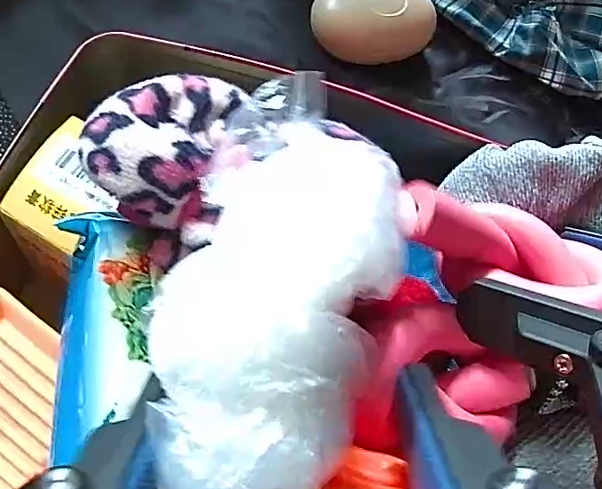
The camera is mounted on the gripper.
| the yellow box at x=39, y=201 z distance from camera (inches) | 6 |
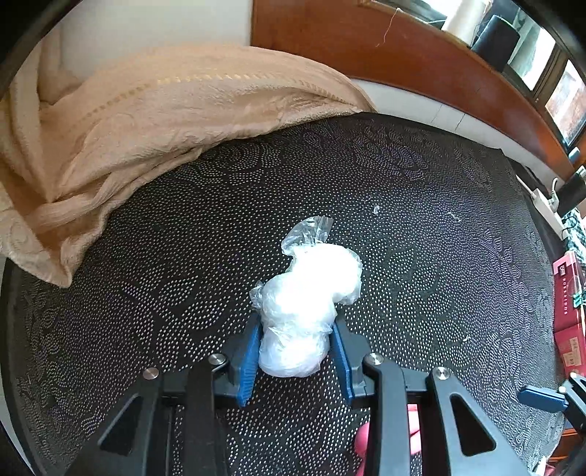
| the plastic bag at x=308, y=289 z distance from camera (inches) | 4 |
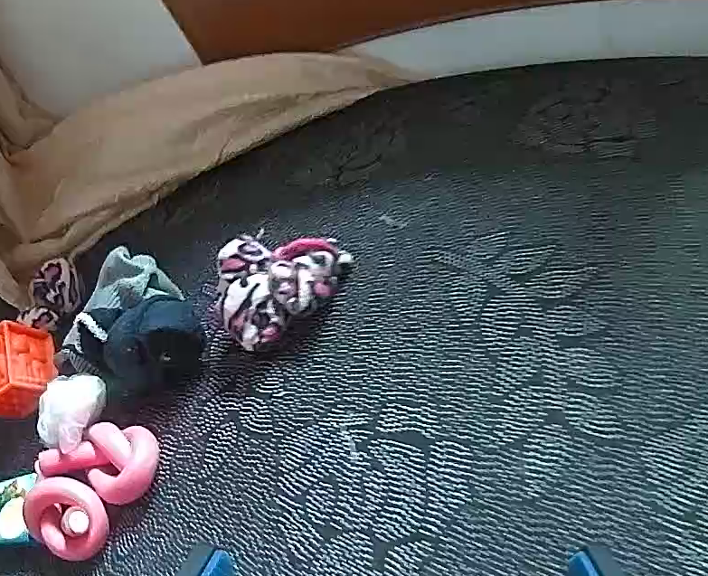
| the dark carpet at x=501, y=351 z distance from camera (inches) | 10 |
